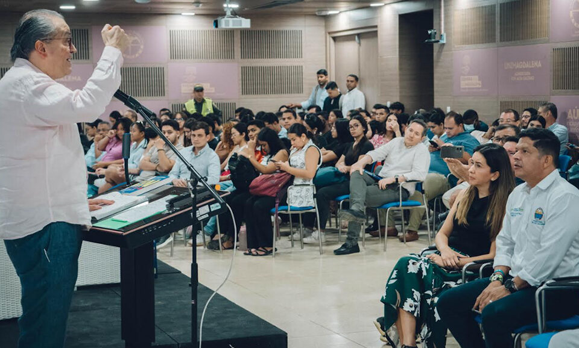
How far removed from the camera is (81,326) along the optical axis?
4250 mm

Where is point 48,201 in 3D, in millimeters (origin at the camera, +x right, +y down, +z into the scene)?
(-885, 103, 2842)

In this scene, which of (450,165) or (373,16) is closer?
(450,165)

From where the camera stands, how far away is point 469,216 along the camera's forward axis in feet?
14.2

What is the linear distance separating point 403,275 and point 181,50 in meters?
12.2

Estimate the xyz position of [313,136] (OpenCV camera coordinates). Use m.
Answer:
(0.27, -0.41, 8.43)

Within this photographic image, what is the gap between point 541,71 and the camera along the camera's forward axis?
35.1 feet

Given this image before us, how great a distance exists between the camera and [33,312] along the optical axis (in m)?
2.91

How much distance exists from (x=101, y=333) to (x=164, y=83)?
11875mm

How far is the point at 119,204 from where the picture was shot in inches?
145

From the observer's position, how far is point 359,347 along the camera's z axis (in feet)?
15.0

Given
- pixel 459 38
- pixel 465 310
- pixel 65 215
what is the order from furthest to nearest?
pixel 459 38 → pixel 465 310 → pixel 65 215

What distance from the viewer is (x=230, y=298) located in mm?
5824

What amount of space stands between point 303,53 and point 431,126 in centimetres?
752

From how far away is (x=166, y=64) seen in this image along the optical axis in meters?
15.6

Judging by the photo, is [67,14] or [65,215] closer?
[65,215]

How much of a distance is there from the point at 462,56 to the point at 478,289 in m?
8.80

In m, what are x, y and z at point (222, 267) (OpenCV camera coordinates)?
(-0.60, 0.85, 7.02)

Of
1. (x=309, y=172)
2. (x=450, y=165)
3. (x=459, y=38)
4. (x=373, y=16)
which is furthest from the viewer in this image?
(x=373, y=16)

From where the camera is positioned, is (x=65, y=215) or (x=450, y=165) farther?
(x=450, y=165)

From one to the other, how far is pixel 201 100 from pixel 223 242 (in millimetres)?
7070

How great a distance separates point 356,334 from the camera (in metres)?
4.85

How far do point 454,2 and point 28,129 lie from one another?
10304mm
